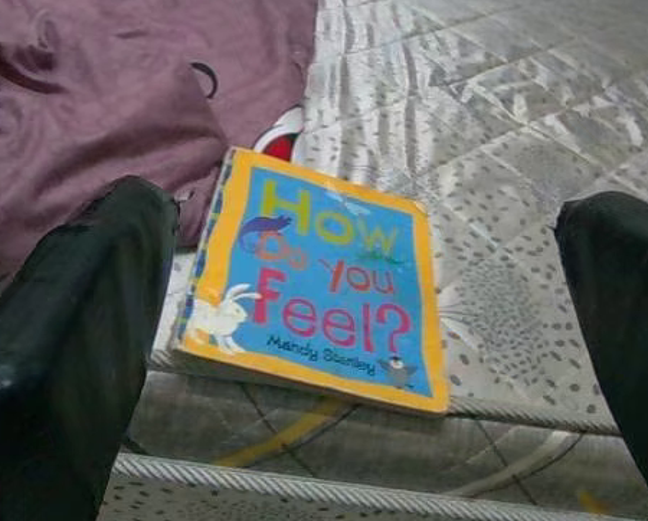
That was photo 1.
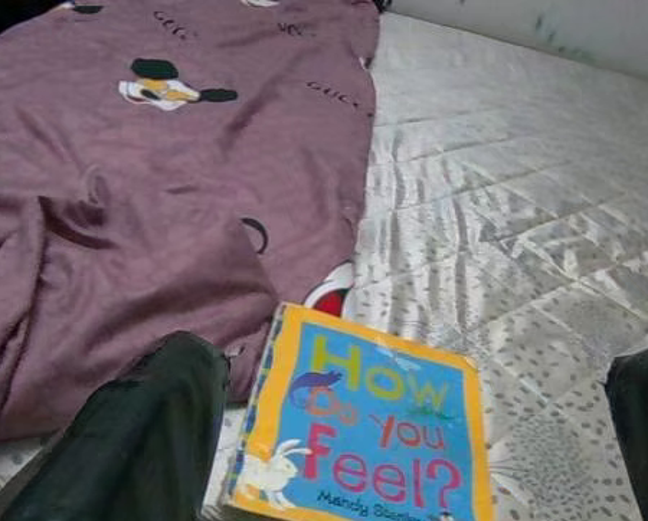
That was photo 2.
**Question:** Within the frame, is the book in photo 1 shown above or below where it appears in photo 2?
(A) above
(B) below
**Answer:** (A) above

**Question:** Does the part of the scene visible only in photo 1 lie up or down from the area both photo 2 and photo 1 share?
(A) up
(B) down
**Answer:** (B) down

